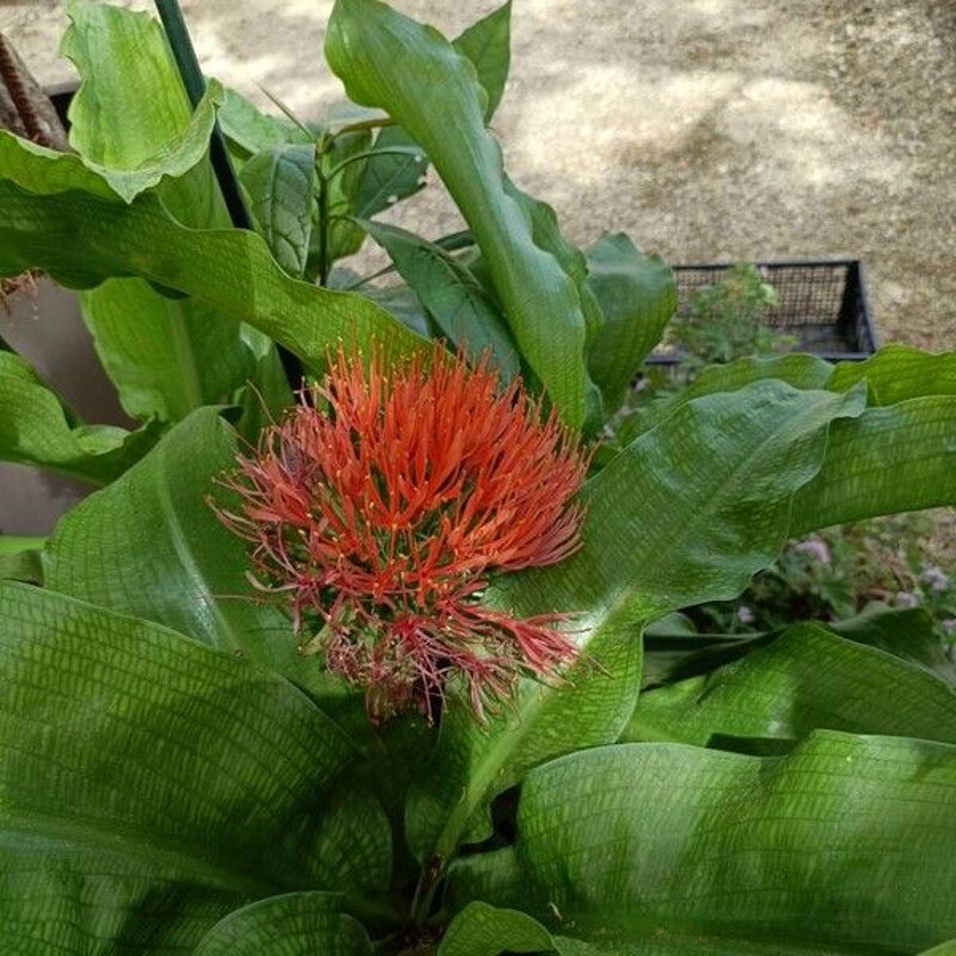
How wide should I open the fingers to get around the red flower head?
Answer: Somewhere near 166 mm.
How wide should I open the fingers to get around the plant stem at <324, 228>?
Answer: Somewhere near 6 mm.
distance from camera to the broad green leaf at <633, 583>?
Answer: Around 776 mm.
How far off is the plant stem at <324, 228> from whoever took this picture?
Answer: It's 941 mm away.
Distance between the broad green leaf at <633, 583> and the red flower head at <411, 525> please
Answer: Looks like 112 mm.
